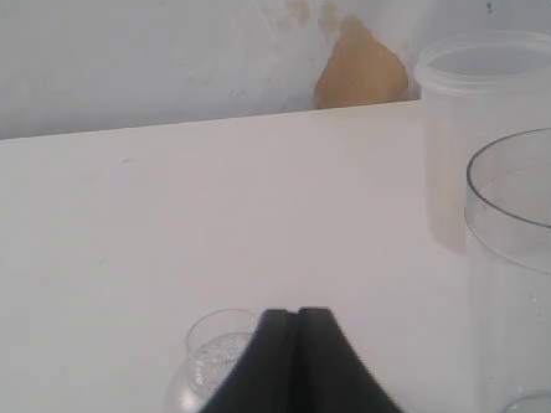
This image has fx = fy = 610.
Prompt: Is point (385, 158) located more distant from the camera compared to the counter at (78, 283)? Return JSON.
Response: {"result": true}

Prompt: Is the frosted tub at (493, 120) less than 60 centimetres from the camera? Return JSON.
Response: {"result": true}

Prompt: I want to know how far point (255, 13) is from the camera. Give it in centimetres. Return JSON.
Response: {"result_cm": 61.6}

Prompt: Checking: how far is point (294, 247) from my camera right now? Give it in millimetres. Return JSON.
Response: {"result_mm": 451}

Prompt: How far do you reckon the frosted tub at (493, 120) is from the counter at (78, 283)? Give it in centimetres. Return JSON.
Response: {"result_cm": 30.5}

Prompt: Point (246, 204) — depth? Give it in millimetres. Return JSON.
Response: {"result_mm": 513}

